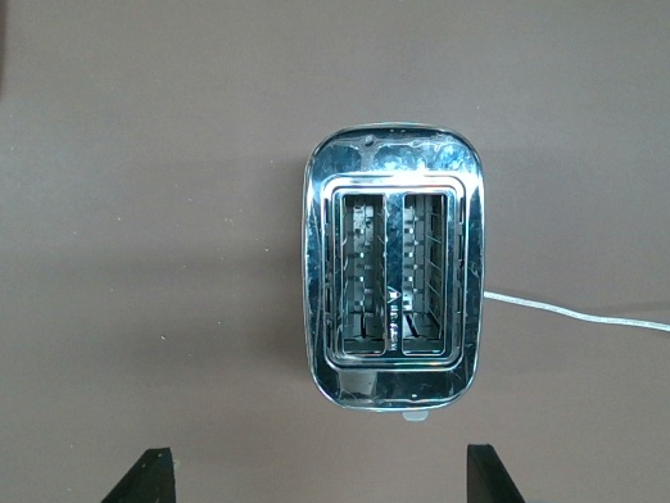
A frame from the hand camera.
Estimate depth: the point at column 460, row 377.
42.8 cm
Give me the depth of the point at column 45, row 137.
60.5 cm
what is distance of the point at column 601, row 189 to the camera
57.6 cm
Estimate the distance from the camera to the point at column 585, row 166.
57.5 cm
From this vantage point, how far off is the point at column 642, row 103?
56.4 cm
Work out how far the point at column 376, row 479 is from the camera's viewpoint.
63.1 cm
